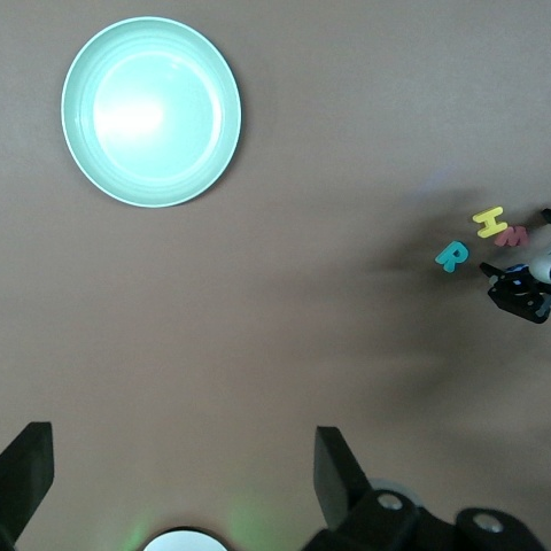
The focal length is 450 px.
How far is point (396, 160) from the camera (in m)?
0.52
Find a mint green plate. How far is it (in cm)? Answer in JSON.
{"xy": [152, 111], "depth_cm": 50.8}
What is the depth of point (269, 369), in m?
0.60
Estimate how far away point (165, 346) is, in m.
0.59
